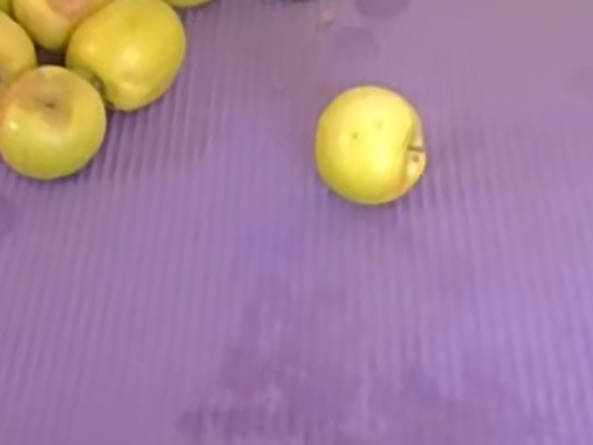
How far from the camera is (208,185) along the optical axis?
527 millimetres

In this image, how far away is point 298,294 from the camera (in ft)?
1.58

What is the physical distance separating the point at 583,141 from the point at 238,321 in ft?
0.69

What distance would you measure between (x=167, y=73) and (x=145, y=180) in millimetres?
62

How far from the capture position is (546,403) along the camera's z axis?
1.479 feet

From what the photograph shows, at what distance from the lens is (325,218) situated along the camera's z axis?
1.690ft

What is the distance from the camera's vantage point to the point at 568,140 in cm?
55.6

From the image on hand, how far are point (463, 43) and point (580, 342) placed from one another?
0.21 metres

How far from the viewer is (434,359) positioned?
0.46 m

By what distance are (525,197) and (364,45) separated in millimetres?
135

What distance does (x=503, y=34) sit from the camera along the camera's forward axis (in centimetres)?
61.2

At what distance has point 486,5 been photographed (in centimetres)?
63.1

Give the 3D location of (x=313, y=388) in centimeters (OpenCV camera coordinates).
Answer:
(0.7, 7.4, 44.8)

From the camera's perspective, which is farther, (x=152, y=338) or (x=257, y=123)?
(x=257, y=123)

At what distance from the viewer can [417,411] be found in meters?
0.44

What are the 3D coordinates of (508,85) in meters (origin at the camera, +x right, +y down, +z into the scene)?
(0.113, -0.073, 0.583)

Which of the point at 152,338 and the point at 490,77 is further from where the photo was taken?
the point at 490,77

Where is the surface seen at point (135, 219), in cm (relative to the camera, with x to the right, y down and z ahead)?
(-8.3, -0.2, 51.2)

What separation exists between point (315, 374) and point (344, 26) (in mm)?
239

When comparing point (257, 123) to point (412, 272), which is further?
point (257, 123)

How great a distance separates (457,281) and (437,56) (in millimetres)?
158
